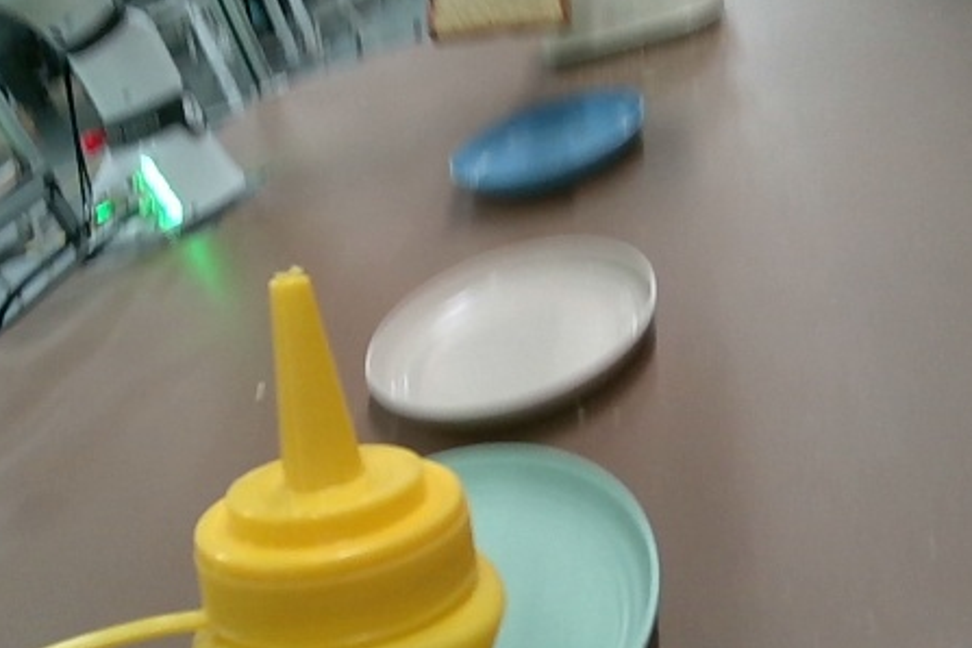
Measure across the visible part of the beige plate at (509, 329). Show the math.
Physical size ≈ 19.6 cm
Edge pixels: (363, 372), (658, 299)
Apparent size = sqrt((658 - 363)^2 + (372 - 299)^2) = 304 px
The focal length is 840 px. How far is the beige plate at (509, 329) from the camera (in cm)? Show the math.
Depth = focal length * physical size / apparent size = 840 * 19.6 / 304 = 54.2 cm
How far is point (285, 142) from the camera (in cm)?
128.8
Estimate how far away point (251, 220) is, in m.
1.023
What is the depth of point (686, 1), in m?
1.023
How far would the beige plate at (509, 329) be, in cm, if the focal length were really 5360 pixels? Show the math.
Depth = focal length * physical size / apparent size = 5360 * 19.6 / 304 = 345.6 cm
